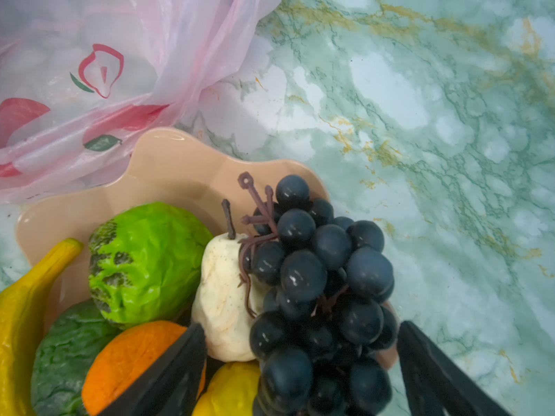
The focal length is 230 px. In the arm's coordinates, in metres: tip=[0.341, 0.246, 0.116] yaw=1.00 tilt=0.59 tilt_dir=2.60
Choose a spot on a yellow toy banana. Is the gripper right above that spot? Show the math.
Yellow toy banana: at (23, 302)
Going straight down, the gripper lands at: (296, 335)
Offset right in the picture ≈ -0.162 m
Offset up in the picture ≈ -0.001 m
Picture right, in the arm's axes = (cos(yaw), sin(yaw)) = (cos(1.00), sin(1.00)) = (0.540, 0.841)
Picture up, in the arm's axes = (-sin(yaw), cos(yaw)) = (-0.841, 0.540)
Move = offset right * picture right + offset up * picture up = -0.162 * (0.540, 0.841) + (-0.001) * (-0.841, 0.540) = (-0.087, -0.137) m
New position = tip + move = (0.341, 0.246) + (-0.087, -0.137) = (0.254, 0.109) m
Length of the move = sqrt((-0.087)^2 + (-0.137)^2) = 0.162 m
Lined up (within 0.02 m)? 0.162 >= 0.02, so no
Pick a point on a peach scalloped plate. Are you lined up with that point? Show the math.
Peach scalloped plate: at (178, 172)
Going straight down, the gripper lands at: (296, 335)
Offset right in the picture ≈ -0.084 m
Offset up in the picture ≈ 0.078 m
Picture right, in the arm's axes = (cos(yaw), sin(yaw)) = (cos(1.00), sin(1.00)) = (0.540, 0.841)
Picture up, in the arm's axes = (-sin(yaw), cos(yaw)) = (-0.841, 0.540)
Move = offset right * picture right + offset up * picture up = -0.084 * (0.540, 0.841) + 0.078 * (-0.841, 0.540) = (-0.111, -0.029) m
New position = tip + move = (0.341, 0.246) + (-0.111, -0.029) = (0.230, 0.217) m
Length of the move = sqrt((-0.111)^2 + (-0.029)^2) = 0.115 m
Lined up (within 0.02 m)? 0.115 >= 0.02, so no
